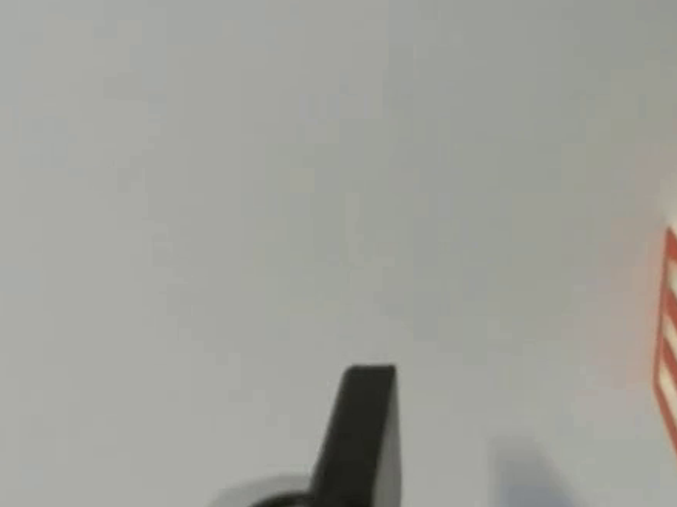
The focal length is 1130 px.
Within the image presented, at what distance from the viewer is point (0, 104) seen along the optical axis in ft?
0.592

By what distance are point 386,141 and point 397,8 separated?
0.020 metres

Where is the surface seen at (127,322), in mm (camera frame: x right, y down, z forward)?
(-34, 11, 191)

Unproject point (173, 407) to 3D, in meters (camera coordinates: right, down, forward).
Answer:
(-0.027, 0.026, 0.195)

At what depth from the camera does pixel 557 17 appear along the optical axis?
166 mm

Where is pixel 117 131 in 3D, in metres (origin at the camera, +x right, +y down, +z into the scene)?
(-0.033, -0.019, 0.180)

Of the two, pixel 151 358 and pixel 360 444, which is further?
pixel 151 358

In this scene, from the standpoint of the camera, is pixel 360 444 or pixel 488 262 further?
pixel 488 262

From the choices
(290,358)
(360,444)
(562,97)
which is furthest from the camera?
(290,358)

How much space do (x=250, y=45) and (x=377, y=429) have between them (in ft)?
0.218

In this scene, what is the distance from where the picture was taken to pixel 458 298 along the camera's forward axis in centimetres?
18.3

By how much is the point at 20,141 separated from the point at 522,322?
0.272 ft

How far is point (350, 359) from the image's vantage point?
18.8 centimetres

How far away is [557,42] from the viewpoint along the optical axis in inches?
6.56

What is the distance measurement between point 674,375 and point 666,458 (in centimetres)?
3.2

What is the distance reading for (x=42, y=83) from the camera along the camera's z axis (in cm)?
17.9

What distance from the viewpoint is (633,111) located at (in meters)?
0.169

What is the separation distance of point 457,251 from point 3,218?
7.1 cm

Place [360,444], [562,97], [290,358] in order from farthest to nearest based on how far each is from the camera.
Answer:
[290,358] > [562,97] > [360,444]

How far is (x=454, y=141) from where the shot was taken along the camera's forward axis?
174 mm

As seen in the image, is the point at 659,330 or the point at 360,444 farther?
the point at 659,330

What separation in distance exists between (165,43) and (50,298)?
0.047 meters

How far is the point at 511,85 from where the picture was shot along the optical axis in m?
0.170
